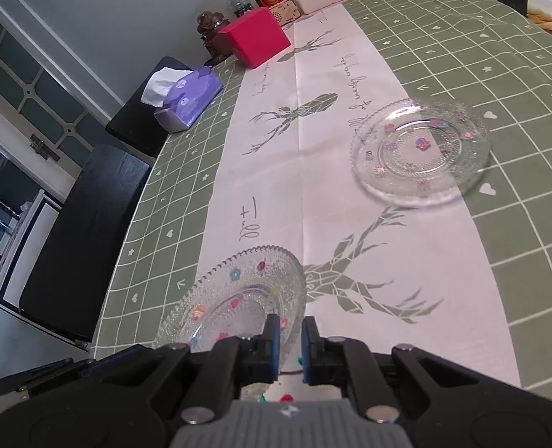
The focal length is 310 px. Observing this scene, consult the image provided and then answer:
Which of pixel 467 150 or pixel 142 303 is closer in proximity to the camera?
pixel 467 150

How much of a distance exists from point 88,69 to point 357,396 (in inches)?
58.65

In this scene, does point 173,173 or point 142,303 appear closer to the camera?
point 142,303

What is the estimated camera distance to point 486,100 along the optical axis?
0.287 m

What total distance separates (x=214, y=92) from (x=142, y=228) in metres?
0.384

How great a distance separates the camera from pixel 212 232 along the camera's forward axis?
0.400 meters

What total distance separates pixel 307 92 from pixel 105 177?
45.3 cm

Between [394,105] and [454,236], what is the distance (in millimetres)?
207

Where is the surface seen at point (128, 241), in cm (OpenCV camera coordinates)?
(-26.6, 2.7, 52.5)

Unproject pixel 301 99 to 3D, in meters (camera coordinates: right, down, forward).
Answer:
(0.039, -0.205, 0.487)

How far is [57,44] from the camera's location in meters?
0.937

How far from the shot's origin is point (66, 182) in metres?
1.734

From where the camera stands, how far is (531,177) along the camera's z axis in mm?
211

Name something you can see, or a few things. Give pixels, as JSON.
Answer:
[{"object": "smaller glass plate", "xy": [420, 153]}]

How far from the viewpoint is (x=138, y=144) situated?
72.5 cm

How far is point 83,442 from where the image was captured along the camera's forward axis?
0.128ft

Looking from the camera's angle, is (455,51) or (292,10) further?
(292,10)

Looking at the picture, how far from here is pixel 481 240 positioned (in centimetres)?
21.2
